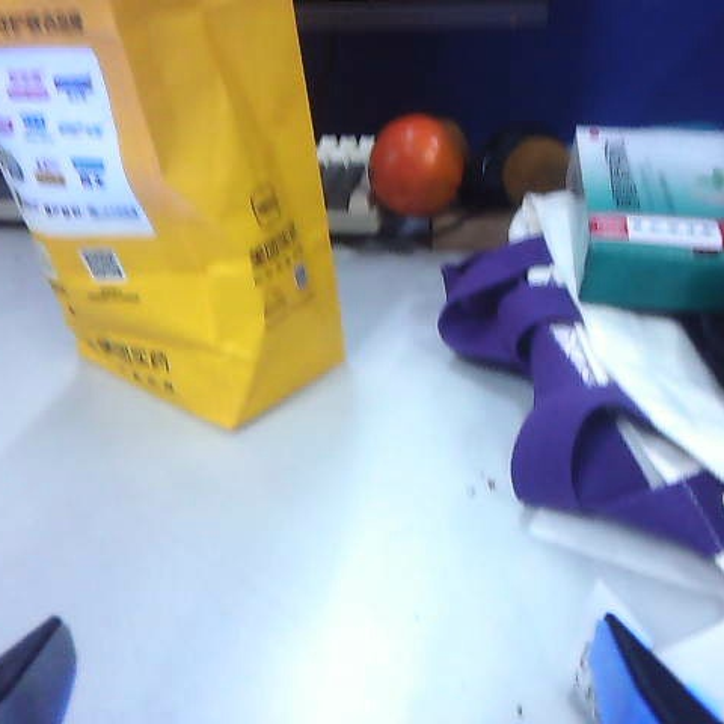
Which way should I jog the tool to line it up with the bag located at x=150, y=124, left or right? Left.
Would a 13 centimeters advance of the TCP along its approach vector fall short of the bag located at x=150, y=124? Yep.
